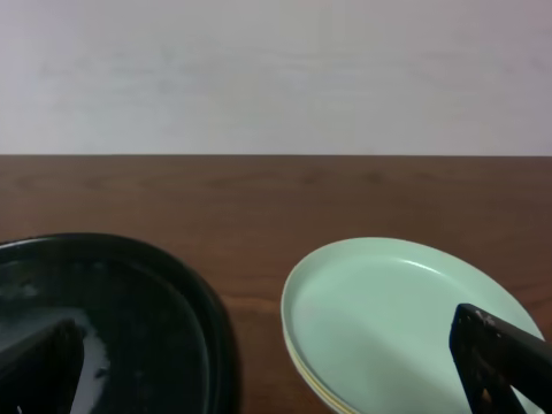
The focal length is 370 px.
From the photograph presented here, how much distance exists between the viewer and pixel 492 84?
0.549m

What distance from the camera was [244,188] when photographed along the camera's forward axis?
527 mm

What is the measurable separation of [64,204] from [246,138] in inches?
11.26

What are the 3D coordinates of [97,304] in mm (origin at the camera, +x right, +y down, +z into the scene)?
(-162, 88, 329)

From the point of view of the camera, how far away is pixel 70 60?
0.552 m

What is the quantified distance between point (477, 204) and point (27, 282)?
52.5 centimetres

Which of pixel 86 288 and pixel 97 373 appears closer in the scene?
pixel 97 373

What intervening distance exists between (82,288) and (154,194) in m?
0.189

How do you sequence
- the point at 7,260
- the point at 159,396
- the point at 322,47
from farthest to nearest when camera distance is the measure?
the point at 322,47
the point at 7,260
the point at 159,396

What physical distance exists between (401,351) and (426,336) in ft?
0.085

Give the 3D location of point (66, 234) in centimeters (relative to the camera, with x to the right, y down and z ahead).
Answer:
(-22.8, 2.9, 39.1)

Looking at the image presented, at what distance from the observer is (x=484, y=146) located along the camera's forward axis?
60.1cm

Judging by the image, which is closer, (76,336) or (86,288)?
(76,336)

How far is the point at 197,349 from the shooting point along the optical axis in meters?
0.290

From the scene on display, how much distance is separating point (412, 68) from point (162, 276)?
0.443 metres

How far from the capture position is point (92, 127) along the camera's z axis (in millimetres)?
608

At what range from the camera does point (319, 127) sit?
592mm

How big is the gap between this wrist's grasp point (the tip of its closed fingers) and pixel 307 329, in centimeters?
22.0

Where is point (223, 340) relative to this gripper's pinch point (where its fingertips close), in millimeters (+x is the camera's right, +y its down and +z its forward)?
(-36, 70, 195)

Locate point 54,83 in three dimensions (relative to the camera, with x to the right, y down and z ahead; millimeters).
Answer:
(-353, -198, 572)

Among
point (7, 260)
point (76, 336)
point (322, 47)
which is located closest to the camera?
point (76, 336)

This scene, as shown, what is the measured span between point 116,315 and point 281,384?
155mm

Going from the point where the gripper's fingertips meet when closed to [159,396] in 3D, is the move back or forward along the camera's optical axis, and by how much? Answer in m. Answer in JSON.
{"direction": "forward", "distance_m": 0.161}

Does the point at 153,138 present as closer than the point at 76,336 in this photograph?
No

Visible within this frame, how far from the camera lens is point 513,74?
0.541 m

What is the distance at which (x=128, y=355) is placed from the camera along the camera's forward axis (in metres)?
0.283

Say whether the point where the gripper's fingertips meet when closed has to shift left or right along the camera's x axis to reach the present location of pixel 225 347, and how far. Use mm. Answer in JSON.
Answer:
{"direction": "left", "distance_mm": 33}
